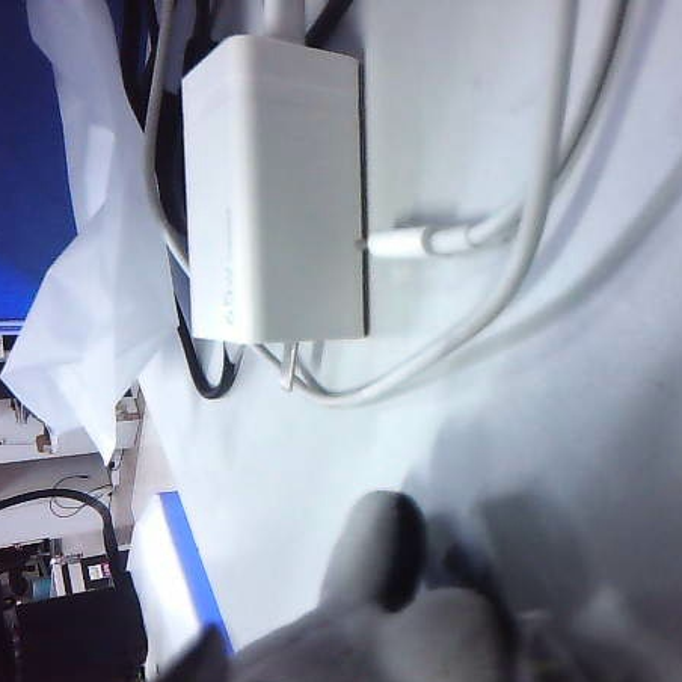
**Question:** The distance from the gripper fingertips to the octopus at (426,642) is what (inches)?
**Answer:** 0.6 inches.

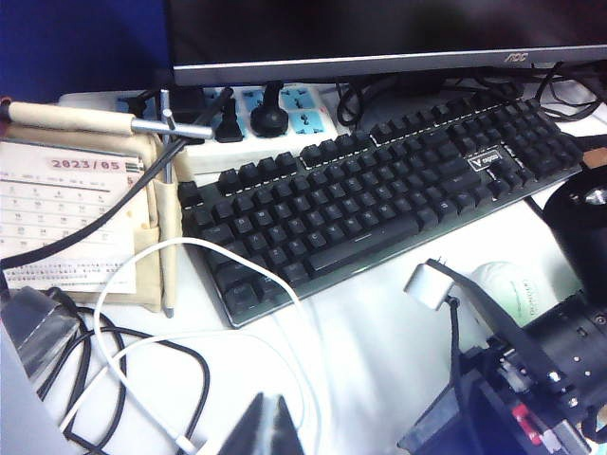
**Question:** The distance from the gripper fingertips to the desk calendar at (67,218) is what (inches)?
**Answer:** 10.0 inches.

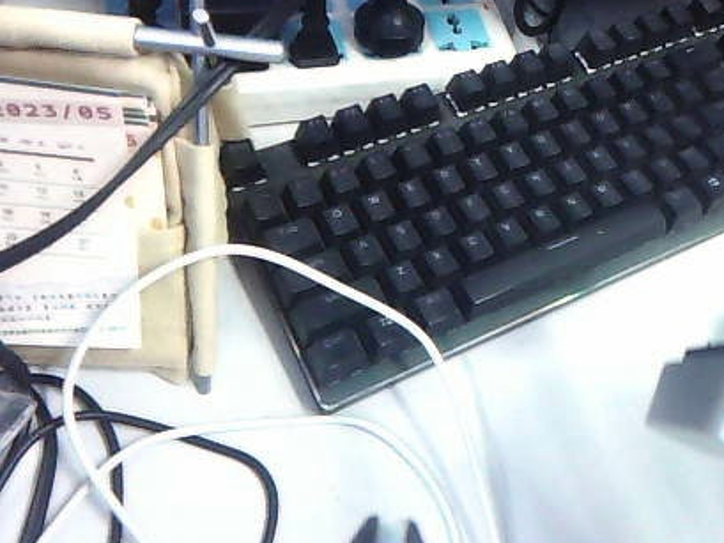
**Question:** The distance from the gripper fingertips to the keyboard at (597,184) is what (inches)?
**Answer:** 12.7 inches.

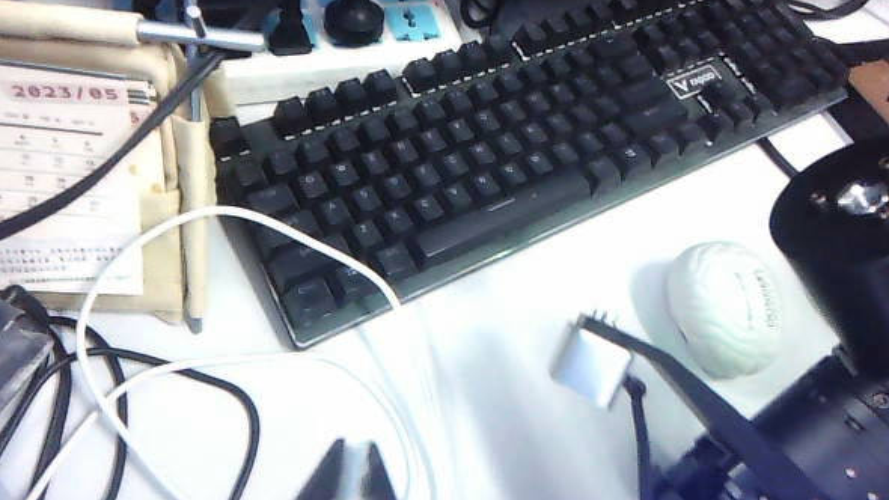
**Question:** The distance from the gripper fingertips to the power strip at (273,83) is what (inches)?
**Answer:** 13.8 inches.

